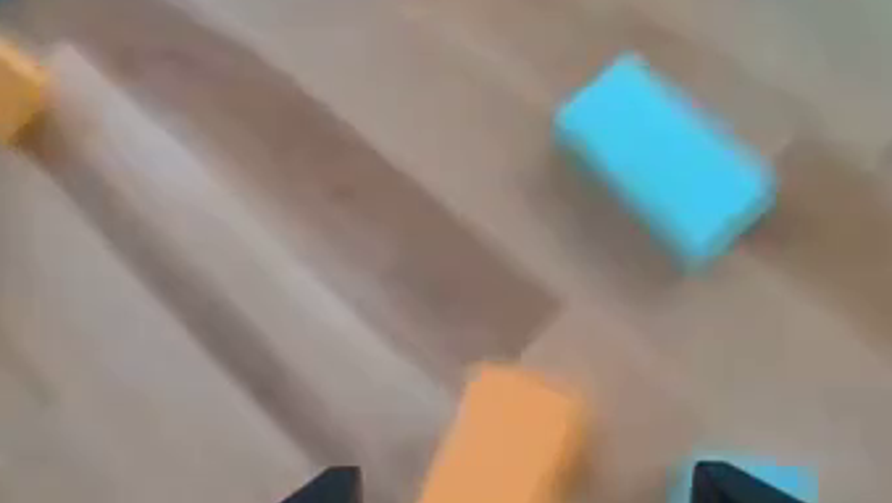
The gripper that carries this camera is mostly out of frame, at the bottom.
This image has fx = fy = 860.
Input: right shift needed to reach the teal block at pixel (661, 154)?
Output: Yes.
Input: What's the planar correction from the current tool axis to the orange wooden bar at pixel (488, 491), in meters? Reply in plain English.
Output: Move 0.002 m left and 0.054 m down.
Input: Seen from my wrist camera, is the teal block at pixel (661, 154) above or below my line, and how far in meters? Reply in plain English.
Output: Nudge it 0.023 m up.
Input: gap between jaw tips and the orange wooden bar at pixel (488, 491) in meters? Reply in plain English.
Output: 0.110 m from the fingertips.
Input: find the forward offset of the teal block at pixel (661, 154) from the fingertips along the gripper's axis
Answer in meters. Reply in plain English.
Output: It's 0.151 m.
